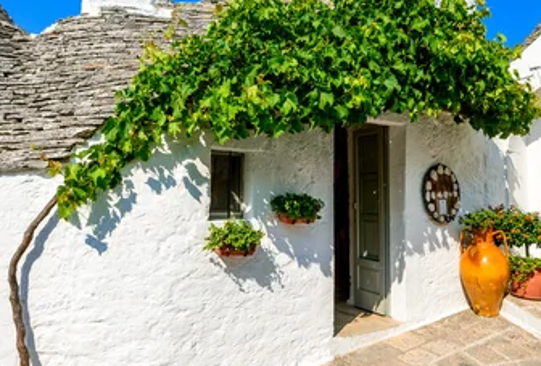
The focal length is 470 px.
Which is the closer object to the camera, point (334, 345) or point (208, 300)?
point (208, 300)

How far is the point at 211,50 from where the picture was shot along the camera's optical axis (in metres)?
4.71

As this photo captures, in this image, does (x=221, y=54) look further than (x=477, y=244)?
No

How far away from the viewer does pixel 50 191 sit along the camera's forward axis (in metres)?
4.73

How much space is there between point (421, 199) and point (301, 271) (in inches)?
83.1

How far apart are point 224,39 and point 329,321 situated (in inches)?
139

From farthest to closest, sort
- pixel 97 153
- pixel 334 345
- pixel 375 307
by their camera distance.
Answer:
pixel 375 307 > pixel 334 345 > pixel 97 153

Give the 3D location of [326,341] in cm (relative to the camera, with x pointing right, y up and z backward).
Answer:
(67, -187, -580)

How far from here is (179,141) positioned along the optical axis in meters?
4.82

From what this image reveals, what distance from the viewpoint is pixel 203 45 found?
474cm

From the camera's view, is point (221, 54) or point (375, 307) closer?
point (221, 54)

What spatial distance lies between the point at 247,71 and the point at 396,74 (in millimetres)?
1710

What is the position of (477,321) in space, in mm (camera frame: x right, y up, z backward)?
(2867, -1895, -6642)

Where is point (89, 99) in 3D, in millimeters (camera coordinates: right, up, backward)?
(-2081, 974, -5352)

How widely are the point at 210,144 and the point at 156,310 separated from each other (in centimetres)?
174

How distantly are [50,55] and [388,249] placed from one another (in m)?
5.54

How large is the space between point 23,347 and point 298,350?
2866 millimetres

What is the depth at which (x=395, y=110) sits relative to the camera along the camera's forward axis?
5272 millimetres

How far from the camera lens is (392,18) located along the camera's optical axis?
5.12m

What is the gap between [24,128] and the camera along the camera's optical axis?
5325 mm

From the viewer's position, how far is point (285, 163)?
549 centimetres

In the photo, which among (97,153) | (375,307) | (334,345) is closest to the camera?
(97,153)

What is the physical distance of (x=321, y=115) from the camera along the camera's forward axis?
192 inches
